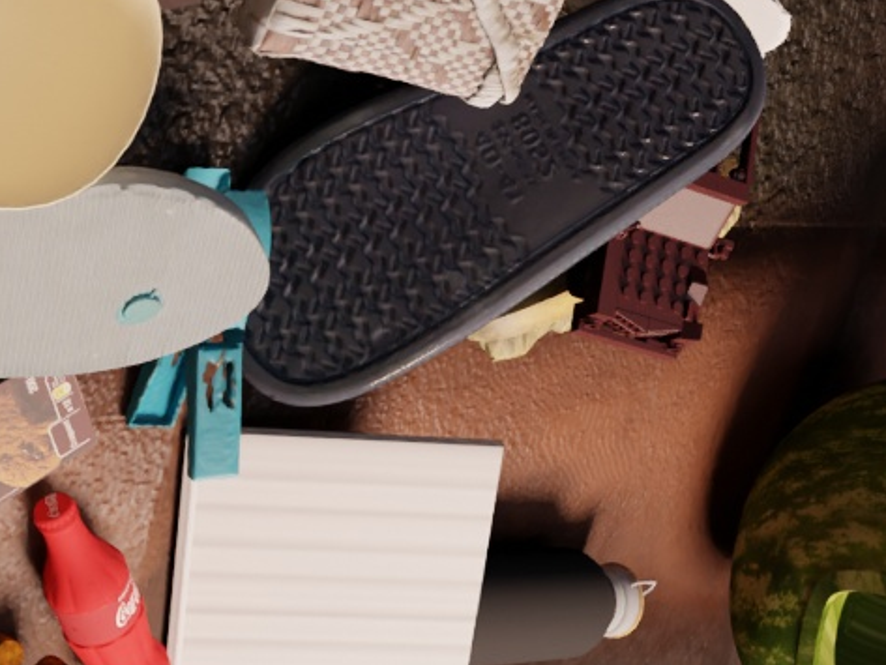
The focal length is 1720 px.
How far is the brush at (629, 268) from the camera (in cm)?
88.0
